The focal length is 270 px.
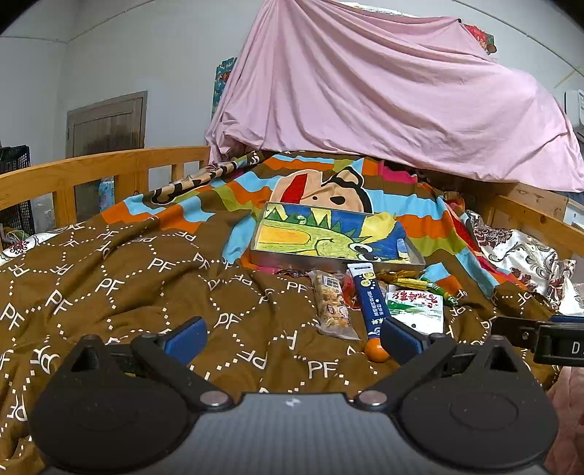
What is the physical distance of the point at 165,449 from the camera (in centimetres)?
3.8

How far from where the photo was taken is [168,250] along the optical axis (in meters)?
0.362

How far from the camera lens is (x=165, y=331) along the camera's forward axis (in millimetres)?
276

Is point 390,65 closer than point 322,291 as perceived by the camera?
No

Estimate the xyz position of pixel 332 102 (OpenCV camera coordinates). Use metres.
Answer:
(0.151, -0.594, 0.937)

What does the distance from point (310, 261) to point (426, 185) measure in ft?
1.992

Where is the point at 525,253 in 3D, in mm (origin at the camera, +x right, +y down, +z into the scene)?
(548, -2, 468)

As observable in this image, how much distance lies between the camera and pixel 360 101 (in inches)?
35.04

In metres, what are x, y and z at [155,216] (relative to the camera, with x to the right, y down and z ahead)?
(-0.234, -0.064, 0.412)

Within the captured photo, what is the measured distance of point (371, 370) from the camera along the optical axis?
0.932ft

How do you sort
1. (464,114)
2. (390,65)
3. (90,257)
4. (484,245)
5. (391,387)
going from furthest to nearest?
(390,65) > (464,114) > (484,245) > (90,257) > (391,387)

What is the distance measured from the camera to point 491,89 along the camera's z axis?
2.059 feet

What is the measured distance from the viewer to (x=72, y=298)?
0.241 meters

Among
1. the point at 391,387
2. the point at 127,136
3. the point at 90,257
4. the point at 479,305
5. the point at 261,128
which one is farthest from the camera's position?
the point at 127,136

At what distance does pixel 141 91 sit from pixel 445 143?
163.7cm

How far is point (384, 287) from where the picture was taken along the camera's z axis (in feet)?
1.479

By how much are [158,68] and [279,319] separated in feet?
5.354

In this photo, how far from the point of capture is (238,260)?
0.467 meters

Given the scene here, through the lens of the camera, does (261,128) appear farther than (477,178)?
Yes

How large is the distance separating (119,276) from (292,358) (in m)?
0.238

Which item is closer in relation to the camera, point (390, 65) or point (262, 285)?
point (262, 285)

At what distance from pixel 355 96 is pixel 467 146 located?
0.458 metres

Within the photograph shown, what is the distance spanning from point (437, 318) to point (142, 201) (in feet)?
2.071
